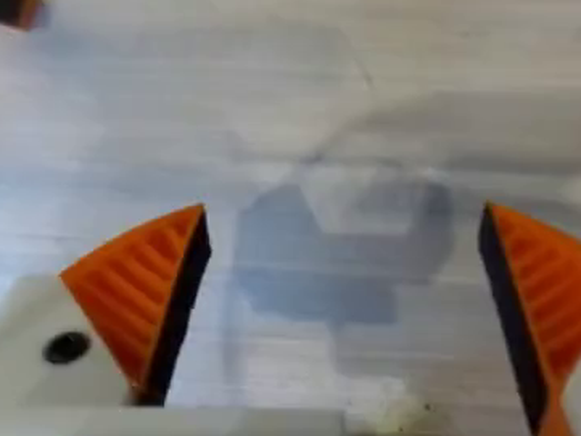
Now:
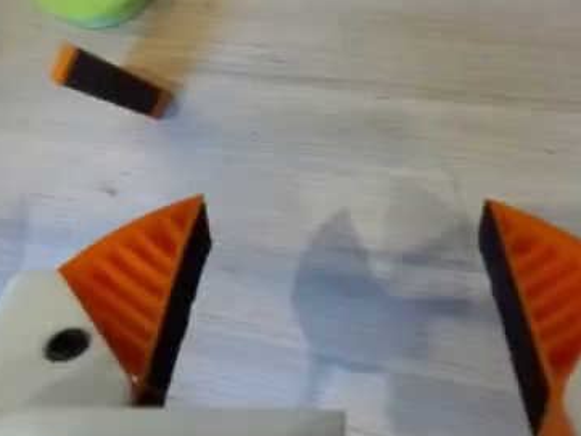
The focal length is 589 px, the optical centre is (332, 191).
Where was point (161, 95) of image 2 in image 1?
[27, 3]
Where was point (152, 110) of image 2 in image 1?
[17, 20]
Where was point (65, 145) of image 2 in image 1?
out of view
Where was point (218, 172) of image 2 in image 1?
[106, 88]
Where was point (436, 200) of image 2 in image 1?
[352, 98]
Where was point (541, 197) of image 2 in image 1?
[461, 85]
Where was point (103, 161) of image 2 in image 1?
out of view
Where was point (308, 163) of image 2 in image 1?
[207, 69]
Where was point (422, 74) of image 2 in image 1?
out of view
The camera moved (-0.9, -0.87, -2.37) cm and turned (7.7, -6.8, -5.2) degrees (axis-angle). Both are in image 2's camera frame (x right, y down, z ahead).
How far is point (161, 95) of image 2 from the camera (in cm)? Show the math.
In image 1: (27, 3)
Lens distortion: small
With the camera's turn undone = (27, 3) rotated by (-7.7, 6.8, 5.2) degrees = (132, 73)
Parallax in x = 132 − 161 = -29 px
Pixels from centre = 132 − 332 = -200 px
Depth = (focal length × move right − pixels from centre × move ahead) ÷ parallax = (589 × (-0.9) − (-200) × (-2.37)) ÷ (-29) = (-530.1 − 474) ÷ (-29) = -1004.1 ÷ (-29) = 34.6 cm
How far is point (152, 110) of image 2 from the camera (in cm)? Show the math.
In image 1: (17, 20)
Lens distortion: small
With the camera's turn undone = (17, 20) rotated by (-7.7, 6.8, 5.2) degrees = (122, 87)
Parallax in x = 122 − 152 = -30 px
Pixels from centre = 122 − 332 = -210 px
Depth = (focal length × move right − pixels from centre × move ahead) ÷ parallax = (589 × (-0.9) − (-210) × (-2.37)) ÷ (-30) = (-530.1 − 497.7) ÷ (-30) = -1027.8 ÷ (-30) = 34.3 cm
